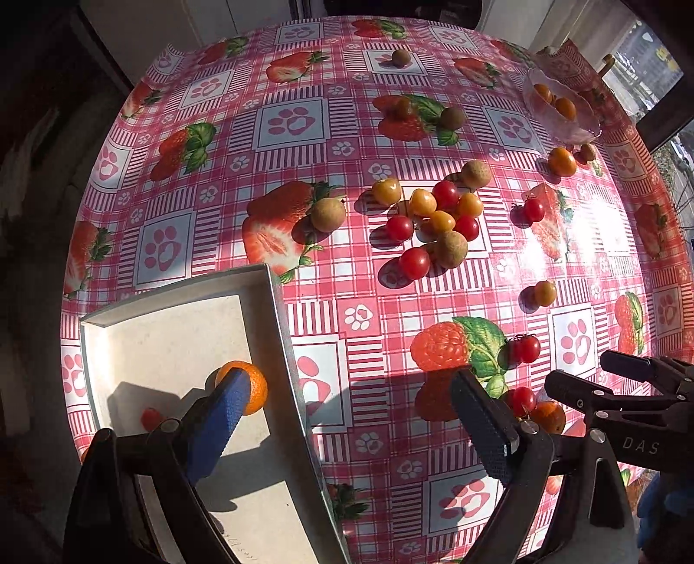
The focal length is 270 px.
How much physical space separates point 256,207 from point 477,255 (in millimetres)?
190

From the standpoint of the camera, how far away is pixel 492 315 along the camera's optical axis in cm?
19.2

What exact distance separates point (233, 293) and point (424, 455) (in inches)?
7.68

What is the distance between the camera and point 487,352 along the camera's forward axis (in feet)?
0.61

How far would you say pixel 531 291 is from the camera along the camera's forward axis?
0.20m

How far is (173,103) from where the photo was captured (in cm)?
24.1

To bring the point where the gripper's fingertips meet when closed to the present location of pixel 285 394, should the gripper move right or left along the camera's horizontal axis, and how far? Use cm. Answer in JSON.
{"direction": "left", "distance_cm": 4.6}

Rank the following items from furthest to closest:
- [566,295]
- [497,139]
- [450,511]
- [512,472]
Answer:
1. [497,139]
2. [566,295]
3. [450,511]
4. [512,472]

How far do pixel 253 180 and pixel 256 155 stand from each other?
29 mm

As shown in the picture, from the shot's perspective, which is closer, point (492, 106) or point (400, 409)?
point (400, 409)

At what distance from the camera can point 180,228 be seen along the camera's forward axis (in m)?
0.21

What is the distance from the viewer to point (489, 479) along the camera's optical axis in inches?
6.61

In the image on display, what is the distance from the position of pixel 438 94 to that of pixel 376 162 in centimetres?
14.2

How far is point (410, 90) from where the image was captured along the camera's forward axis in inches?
9.24

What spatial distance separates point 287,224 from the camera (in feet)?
0.68

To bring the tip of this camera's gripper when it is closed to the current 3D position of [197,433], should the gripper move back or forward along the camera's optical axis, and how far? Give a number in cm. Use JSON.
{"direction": "back", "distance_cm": 6.3}

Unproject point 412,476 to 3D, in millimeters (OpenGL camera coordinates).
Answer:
(50, -142, -172)

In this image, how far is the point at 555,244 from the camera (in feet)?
0.66

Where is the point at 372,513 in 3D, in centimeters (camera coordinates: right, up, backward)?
(1.9, -17.9, -16.6)

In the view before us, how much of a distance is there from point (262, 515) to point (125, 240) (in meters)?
0.30

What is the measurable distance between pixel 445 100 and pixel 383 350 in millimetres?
282

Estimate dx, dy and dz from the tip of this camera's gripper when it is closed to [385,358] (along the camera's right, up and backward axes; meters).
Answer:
(0.026, -0.010, -0.057)

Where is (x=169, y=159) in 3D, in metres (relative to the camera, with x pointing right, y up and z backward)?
(-0.203, 0.155, -0.223)

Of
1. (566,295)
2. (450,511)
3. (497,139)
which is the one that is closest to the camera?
(450,511)

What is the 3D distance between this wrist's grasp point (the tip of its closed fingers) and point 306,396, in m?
0.07

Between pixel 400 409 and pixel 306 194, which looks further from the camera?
pixel 306 194

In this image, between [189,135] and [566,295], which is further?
[189,135]
